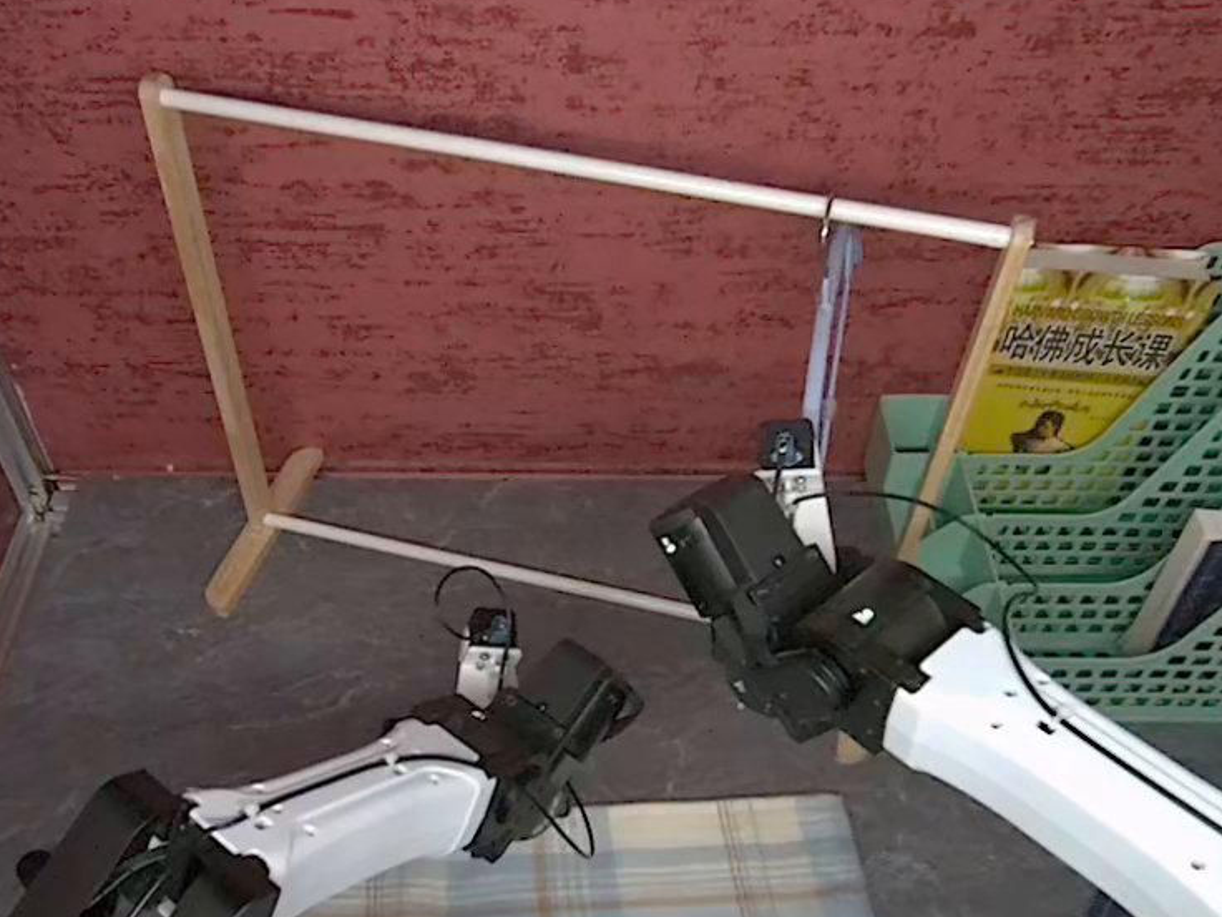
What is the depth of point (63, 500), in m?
1.243
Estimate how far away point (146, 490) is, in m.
1.226
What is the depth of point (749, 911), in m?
0.918
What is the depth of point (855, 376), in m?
1.173
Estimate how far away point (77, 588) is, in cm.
115.9
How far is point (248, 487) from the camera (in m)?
1.130
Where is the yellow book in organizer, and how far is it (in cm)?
(1045, 389), 111.3 cm
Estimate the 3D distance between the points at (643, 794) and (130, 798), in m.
0.560
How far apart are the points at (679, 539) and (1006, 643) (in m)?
0.169
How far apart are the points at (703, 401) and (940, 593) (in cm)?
65.1
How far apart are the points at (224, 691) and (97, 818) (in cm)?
57.2
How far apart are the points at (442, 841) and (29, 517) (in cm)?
83.2
